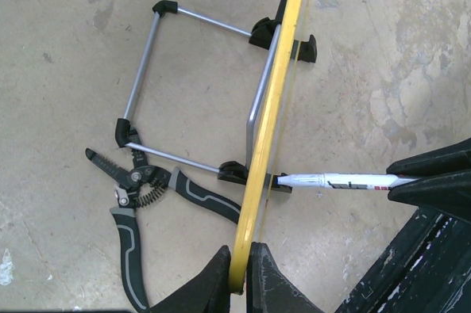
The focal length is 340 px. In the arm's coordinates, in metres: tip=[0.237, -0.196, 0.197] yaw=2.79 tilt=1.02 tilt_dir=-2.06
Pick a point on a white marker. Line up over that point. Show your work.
White marker: pixel (324, 180)
Spot straight below the gripper: (208, 249)
Offset right in the image ≈ 0.059 m
Offset up in the image ≈ 0.043 m
Image right, in the arm's axes = (cos(yaw), sin(yaw)) = (cos(2.79), sin(2.79)) = (-0.939, 0.344)
Image up, in the arm's axes = (-sin(yaw), cos(yaw)) = (-0.344, -0.939)
Move = offset right · image right + offset up · image up = 0.059 · (-0.939, 0.344) + 0.043 · (-0.344, -0.939) = (-0.070, -0.020) m
Target = tip + move = (0.237, -0.196) + (-0.070, -0.020) = (0.167, -0.216) m
Distance to move = √((-0.070)² + (-0.020)²) = 0.073 m
Already lined up (within 0.02 m)? 0.073 ≥ 0.02, so no
